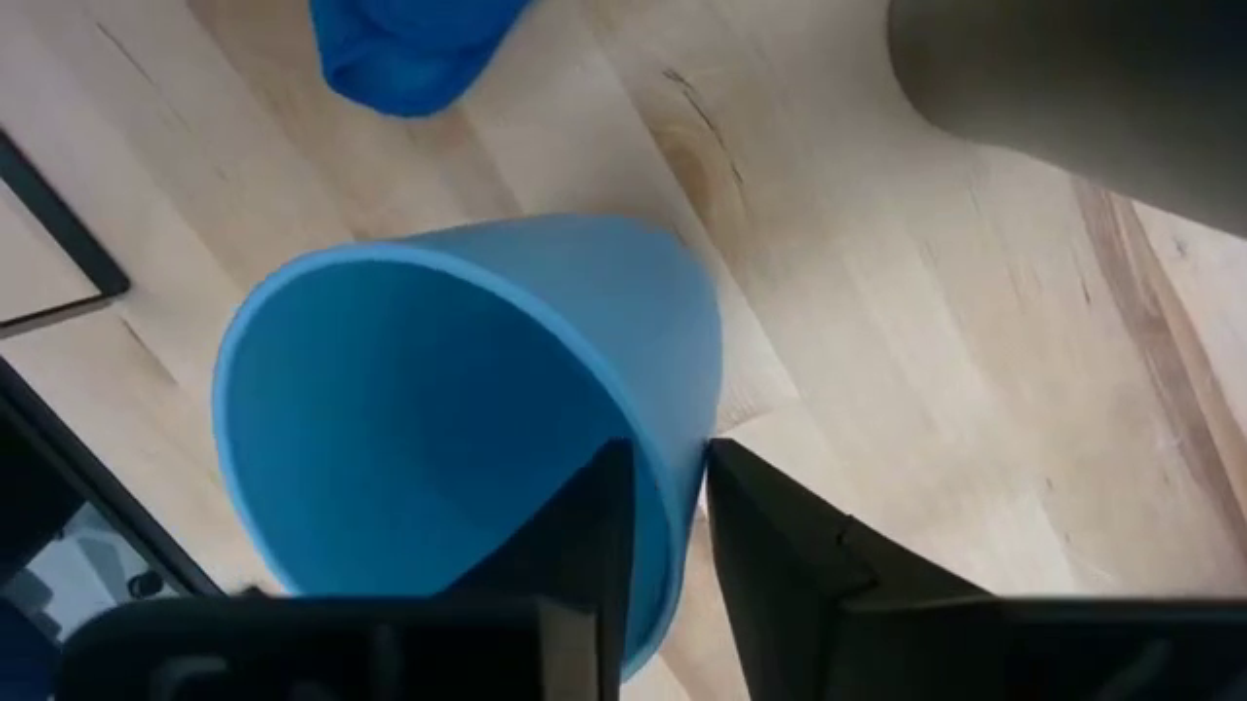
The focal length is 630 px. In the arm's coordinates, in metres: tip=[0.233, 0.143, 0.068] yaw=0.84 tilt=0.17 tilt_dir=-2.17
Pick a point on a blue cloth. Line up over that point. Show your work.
Blue cloth: at (410, 49)
Spot straight below the gripper: (702, 328)
Error right in the picture ~ -0.078 m
Error up in the picture ~ 0.070 m
Picture right, in the arm's axes = (cos(yaw), sin(yaw)) = (cos(0.84), sin(0.84)) = (0.667, 0.745)
Picture up, in the arm's axes = (-sin(yaw), cos(yaw)) = (-0.745, 0.667)
Move = error right * picture right + error up * picture up = -0.078 * (0.667, 0.745) + 0.070 * (-0.745, 0.667) = (-0.104, -0.011) m
Goal = tip + move = (0.233, 0.143) + (-0.104, -0.011) = (0.129, 0.132) m
Length of the move = sqrt((-0.104)**2 + (-0.011)**2) = 0.105 m
Lined up to begin with (within 0.02 m)? 0.105 >= 0.02, so no
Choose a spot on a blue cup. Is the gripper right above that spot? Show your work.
Blue cup: at (443, 359)
Spot straight below the gripper: (702, 328)
Error right in the picture ~ -0.056 m
Error up in the picture ~ 0.003 m
Picture right, in the arm's axes = (cos(yaw), sin(yaw)) = (cos(0.84), sin(0.84)) = (0.667, 0.745)
Picture up, in the arm's axes = (-sin(yaw), cos(yaw)) = (-0.745, 0.667)
Move = error right * picture right + error up * picture up = -0.056 * (0.667, 0.745) + 0.003 * (-0.745, 0.667) = (-0.040, -0.040) m
Goal = tip + move = (0.233, 0.143) + (-0.040, -0.040) = (0.193, 0.103) m
Length of the move = sqrt((-0.040)**2 + (-0.040)**2) = 0.057 m
Lined up (within 0.02 m)? 0.057 >= 0.02, so no
